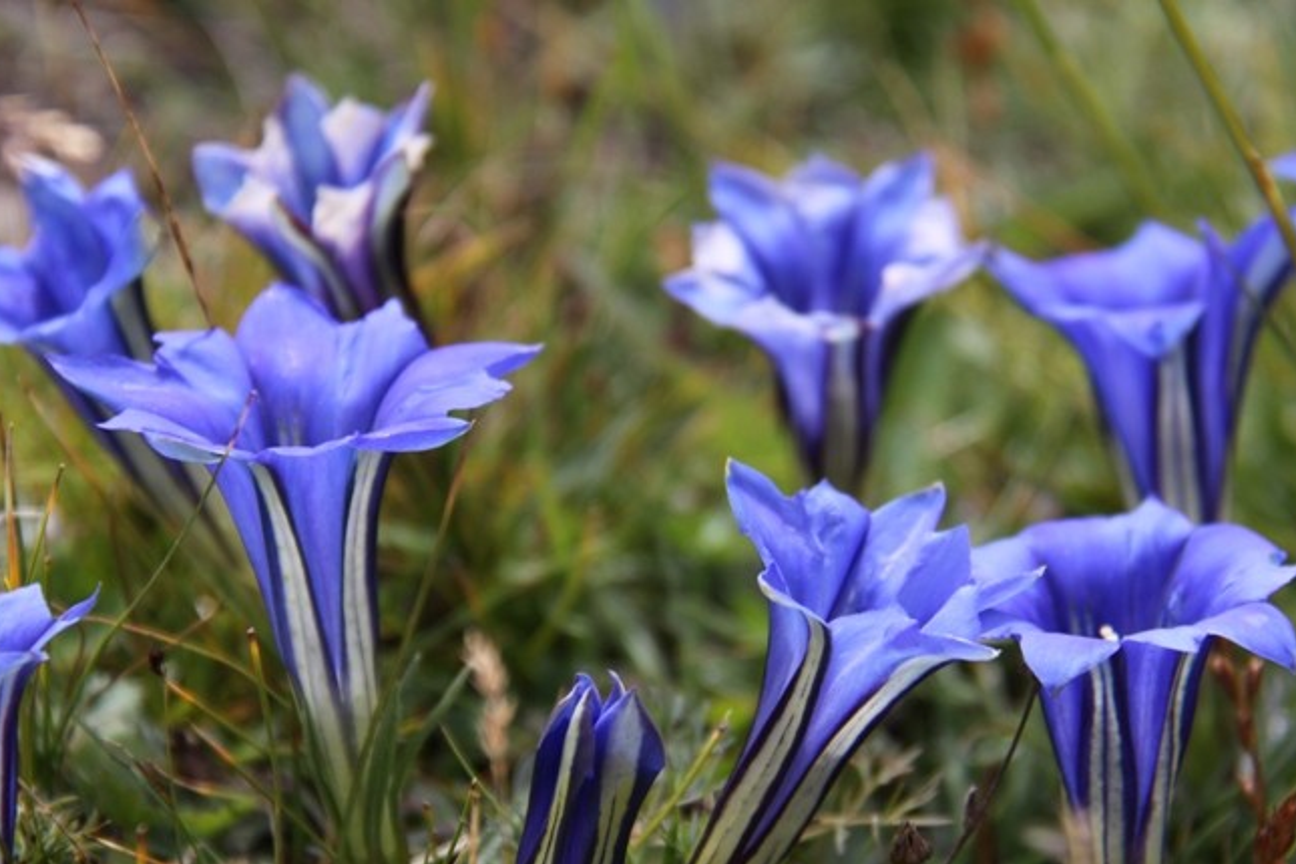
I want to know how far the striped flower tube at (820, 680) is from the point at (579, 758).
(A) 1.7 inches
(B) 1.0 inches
B
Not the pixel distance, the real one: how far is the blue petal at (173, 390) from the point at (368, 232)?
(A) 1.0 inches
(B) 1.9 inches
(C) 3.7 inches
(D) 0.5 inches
B
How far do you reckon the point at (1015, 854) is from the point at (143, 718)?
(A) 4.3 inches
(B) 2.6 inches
A
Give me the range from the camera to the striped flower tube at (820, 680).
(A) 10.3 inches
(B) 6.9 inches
A
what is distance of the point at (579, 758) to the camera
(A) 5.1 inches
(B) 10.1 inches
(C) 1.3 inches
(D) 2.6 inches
B
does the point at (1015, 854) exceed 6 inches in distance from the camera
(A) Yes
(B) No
A
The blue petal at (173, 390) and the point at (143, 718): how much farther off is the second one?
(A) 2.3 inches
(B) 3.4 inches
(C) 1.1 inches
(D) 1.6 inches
A
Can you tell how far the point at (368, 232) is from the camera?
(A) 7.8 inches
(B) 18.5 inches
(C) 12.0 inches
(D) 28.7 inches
C
